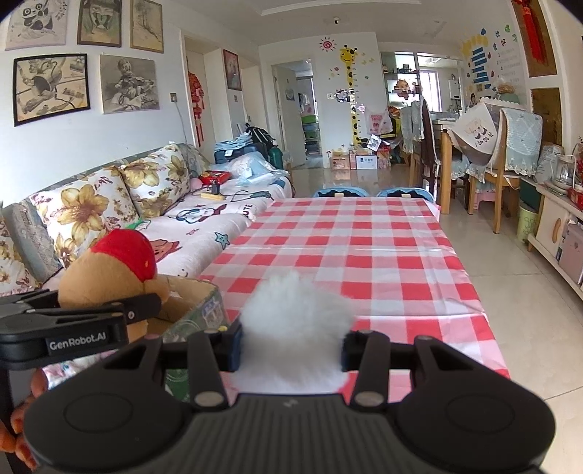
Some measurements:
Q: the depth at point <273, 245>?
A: 62.3 centimeters
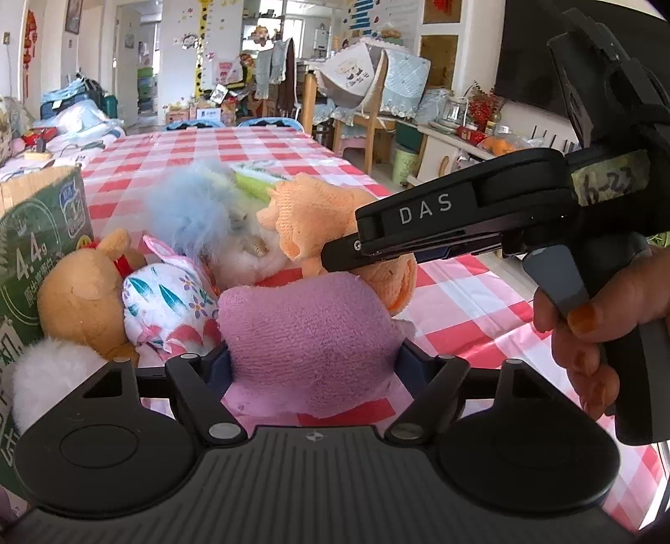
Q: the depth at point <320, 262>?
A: 16.0 centimeters
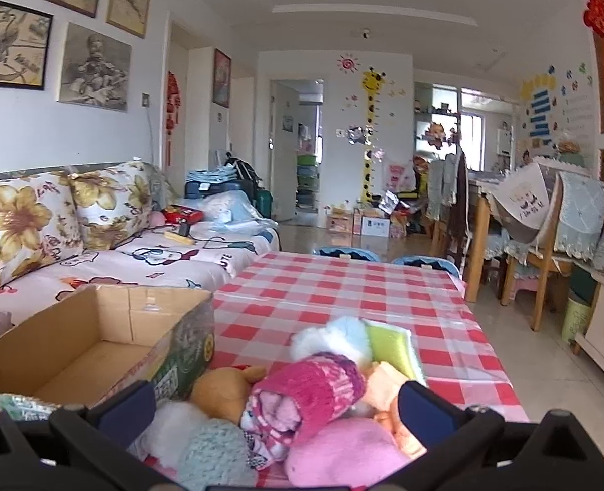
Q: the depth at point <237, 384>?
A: 31.3 centimeters
